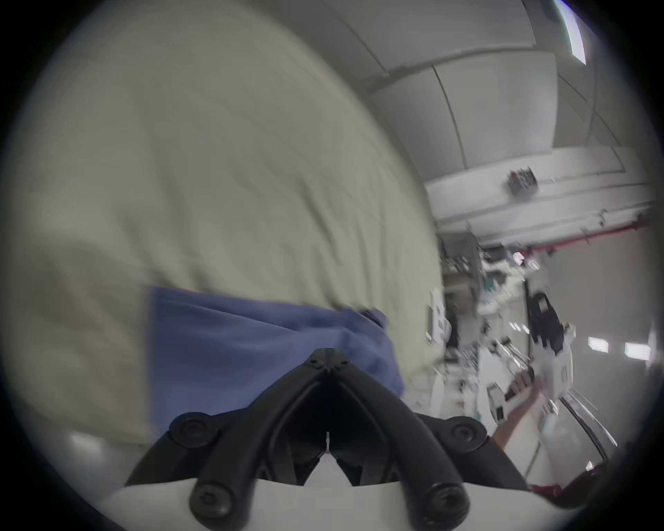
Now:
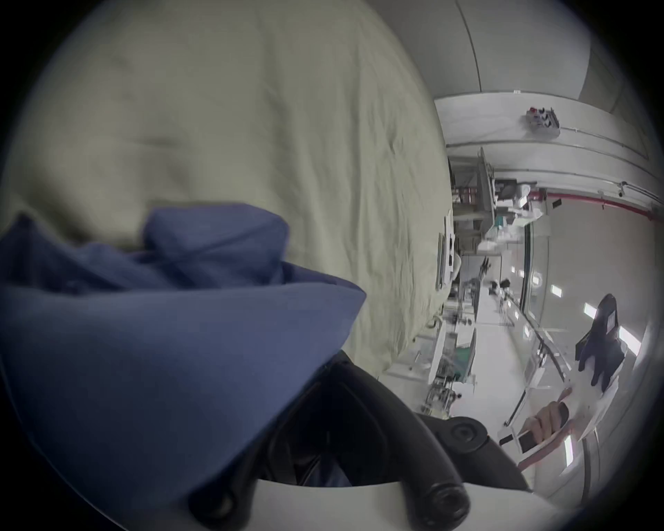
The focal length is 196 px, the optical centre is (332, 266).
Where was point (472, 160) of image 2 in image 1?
[461, 234]
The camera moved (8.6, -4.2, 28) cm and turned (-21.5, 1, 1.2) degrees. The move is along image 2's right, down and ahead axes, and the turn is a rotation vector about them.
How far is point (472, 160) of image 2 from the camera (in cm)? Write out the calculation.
Same point in image 1: (461, 234)
Lens distortion: too large to triangulate
Depth by eye: about 138.1 cm
